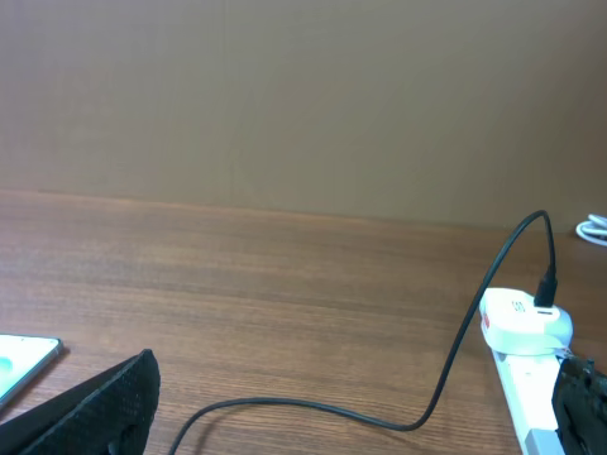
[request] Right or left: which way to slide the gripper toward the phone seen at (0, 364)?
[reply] Left.
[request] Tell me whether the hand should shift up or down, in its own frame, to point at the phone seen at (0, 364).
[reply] Down.
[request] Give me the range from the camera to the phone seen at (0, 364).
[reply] About 32.1cm.
